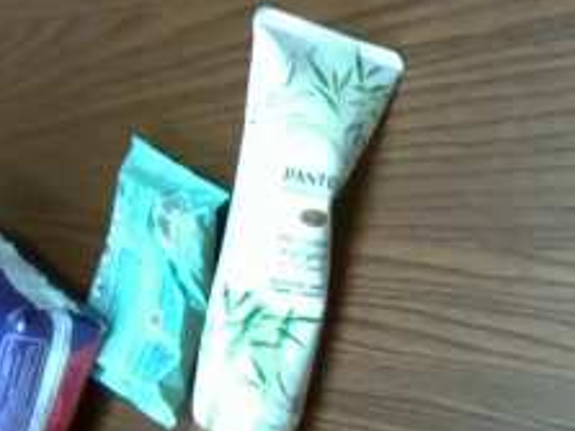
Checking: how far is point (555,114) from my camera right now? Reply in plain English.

The camera is separated from point (555,114) by 0.355 m.

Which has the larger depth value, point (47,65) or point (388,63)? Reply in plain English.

Of the pair point (47,65) and point (388,63), the one farther out is point (47,65).

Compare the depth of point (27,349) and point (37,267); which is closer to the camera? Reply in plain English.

In this photo, of point (27,349) and point (37,267), the one closer to the camera is point (27,349).

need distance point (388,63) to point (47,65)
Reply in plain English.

The straight-line distance between point (388,63) and point (47,65) is 0.244 m.

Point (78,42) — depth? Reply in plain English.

In camera coordinates, point (78,42) has a depth of 0.529 m.

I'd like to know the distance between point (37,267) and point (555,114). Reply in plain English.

A string stretched from point (37,267) to point (555,114) would measure 0.324 m.

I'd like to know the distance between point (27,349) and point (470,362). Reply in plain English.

The vector from point (27,349) to point (470,362) has a length of 0.216 m.

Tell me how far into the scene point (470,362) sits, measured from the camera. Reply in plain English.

The estimated depth of point (470,362) from the camera is 0.363 m.

